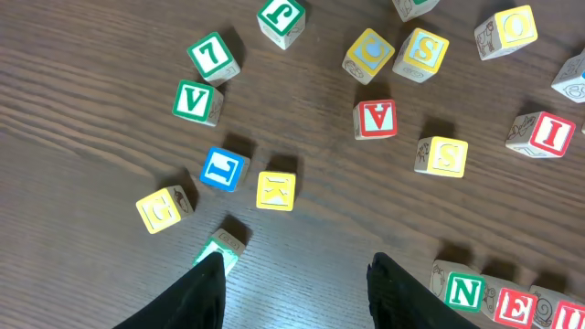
Do you agree or disagree: the gripper isn't to the right of the blue block at (224, 163) in the wrist camera image.
disagree

After a horizontal flip of this photo, the gripper would be on which side of the blue block at (224, 163): right or left?
left

